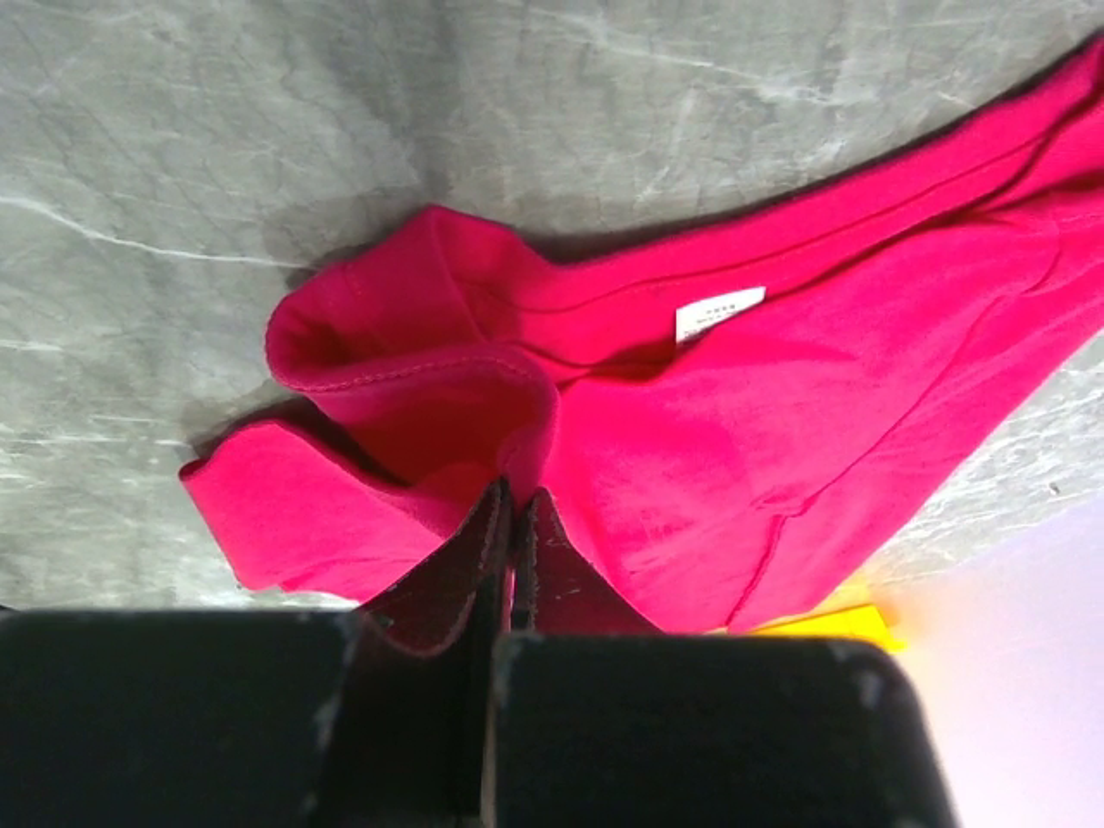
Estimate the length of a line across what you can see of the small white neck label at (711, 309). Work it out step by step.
Physical size ≈ 2.4 cm
Opposite edges: (677, 327), (759, 286)
Size in the image = √((759 − 677)² + (327 − 286)²) = 92 px
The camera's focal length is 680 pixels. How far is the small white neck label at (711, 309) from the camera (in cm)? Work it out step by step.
Distance = focal length × physical size / size in the image = 680 × 2.4 / 92 = 17.7 cm
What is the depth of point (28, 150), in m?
0.108
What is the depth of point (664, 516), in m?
0.288
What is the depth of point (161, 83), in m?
0.103
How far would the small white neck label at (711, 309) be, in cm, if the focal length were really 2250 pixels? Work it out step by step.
Distance = focal length × physical size / size in the image = 2250 × 2.4 / 92 = 58.7 cm
